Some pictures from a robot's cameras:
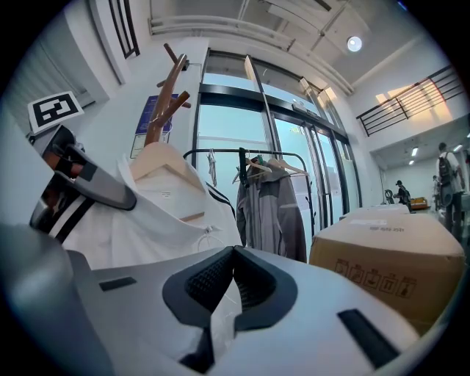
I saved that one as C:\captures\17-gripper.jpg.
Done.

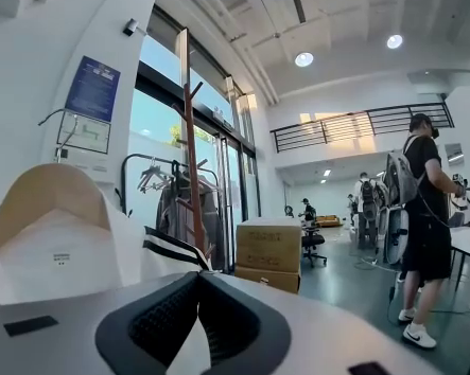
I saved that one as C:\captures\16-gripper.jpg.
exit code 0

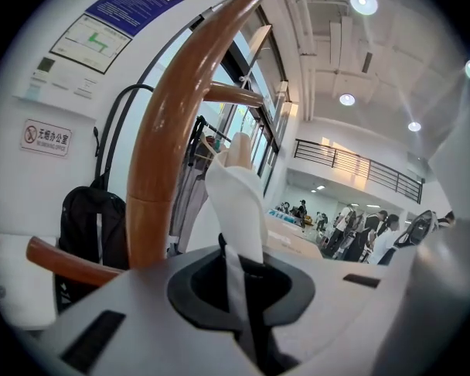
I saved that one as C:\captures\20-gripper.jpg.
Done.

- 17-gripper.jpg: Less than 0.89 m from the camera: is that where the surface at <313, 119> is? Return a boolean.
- false
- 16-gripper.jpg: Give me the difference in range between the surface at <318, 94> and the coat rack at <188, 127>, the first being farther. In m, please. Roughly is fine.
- 4.2 m
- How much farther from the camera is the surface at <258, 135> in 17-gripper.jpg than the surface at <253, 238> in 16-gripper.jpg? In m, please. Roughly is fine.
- 0.4 m
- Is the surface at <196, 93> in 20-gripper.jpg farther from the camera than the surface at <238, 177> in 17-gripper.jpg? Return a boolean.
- false
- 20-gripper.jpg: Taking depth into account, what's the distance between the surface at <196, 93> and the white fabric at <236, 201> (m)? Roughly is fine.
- 0.1 m
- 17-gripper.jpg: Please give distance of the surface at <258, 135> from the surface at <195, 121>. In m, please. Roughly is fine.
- 0.8 m
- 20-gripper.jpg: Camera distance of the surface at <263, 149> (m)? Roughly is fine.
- 2.5 m
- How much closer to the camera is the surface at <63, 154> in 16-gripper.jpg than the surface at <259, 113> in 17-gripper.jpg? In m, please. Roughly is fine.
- 0.9 m
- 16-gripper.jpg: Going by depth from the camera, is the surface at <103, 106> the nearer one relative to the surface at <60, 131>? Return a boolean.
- false
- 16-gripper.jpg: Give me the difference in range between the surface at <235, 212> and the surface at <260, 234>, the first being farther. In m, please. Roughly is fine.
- 2.0 m
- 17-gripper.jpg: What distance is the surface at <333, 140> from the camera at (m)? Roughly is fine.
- 1.7 m
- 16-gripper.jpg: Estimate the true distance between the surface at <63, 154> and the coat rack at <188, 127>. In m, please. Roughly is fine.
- 0.7 m
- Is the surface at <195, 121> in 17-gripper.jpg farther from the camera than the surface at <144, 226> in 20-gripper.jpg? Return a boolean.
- true
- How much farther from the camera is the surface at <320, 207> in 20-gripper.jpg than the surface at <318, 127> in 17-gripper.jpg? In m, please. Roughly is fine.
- 3.0 m
